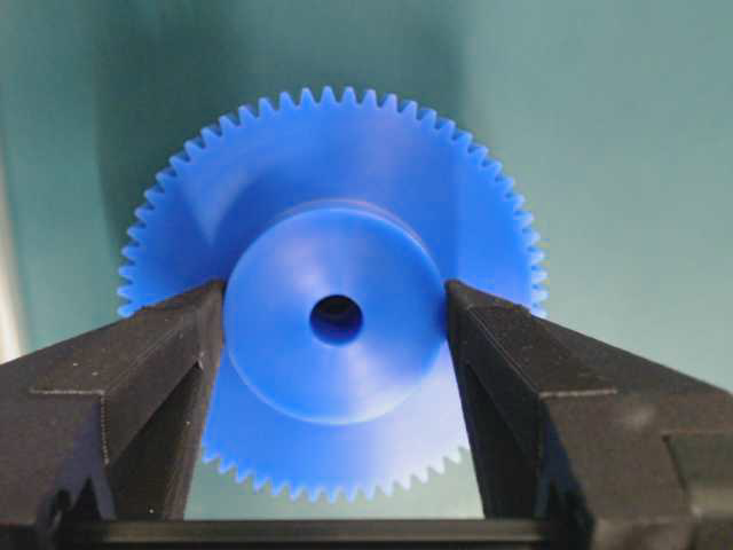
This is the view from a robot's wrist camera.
Input: For this image, determine the depth of the spot at (596, 350).
(A) 5.3 centimeters
(B) 11.5 centimeters
Output: B
Input: What's the straight distance from the small gear @ (333, 172) over to the spot at (544, 468)?
(A) 8.8 centimeters
(B) 18.4 centimeters
Output: A
Input: Distance between the spot at (414, 380) and the spot at (101, 279) please
(A) 5.0 centimeters
(B) 2.8 centimeters
(C) 15.7 centimeters
(D) 8.8 centimeters
Output: D
Input: Can you estimate how far the spot at (166, 510) is from the spot at (388, 125)?
(A) 9.1 centimeters
(B) 4.8 centimeters
(C) 17.5 centimeters
(D) 33.5 centimeters
Output: A
